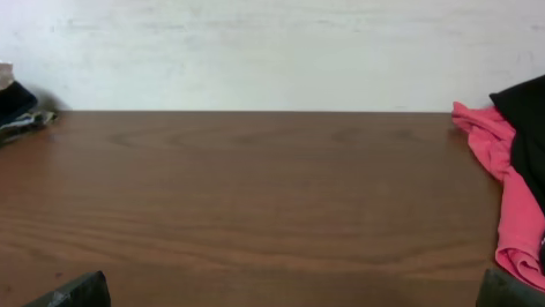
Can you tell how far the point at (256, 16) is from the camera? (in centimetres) around 56 centimetres
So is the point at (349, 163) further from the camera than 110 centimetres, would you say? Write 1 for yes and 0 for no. 0
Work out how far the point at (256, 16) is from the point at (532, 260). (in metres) around 0.46 metres
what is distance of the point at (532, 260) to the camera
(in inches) around 11 inches
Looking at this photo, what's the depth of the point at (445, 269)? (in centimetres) around 31 centimetres
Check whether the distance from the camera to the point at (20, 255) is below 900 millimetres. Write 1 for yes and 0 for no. 1
